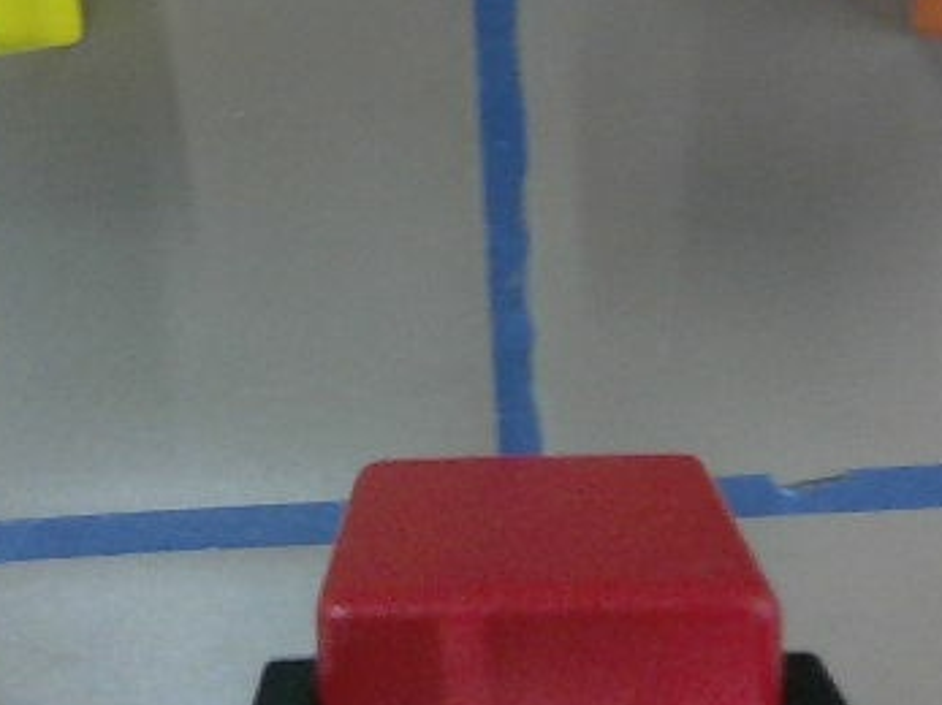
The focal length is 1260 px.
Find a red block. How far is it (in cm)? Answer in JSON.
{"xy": [552, 668], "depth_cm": 13.3}
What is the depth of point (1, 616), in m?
0.289
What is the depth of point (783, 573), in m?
0.277
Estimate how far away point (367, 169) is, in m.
0.265
